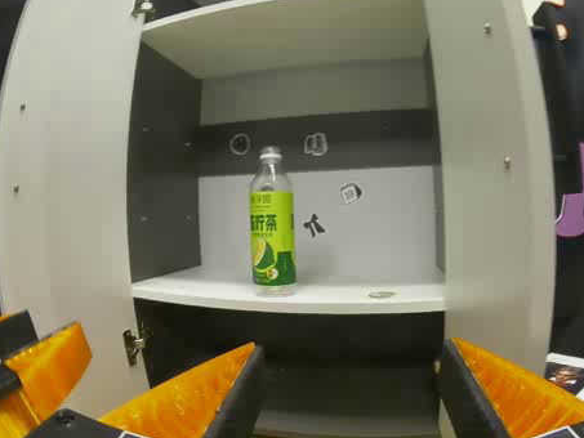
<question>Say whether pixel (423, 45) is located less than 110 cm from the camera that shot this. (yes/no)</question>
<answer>yes</answer>
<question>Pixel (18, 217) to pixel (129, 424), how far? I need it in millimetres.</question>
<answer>397</answer>
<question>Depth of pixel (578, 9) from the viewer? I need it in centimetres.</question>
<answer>72.9</answer>
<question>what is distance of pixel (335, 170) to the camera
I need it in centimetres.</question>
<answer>75.0</answer>
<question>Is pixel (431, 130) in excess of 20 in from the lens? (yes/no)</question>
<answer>yes</answer>
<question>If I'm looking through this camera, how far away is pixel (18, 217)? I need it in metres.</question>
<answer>0.364</answer>
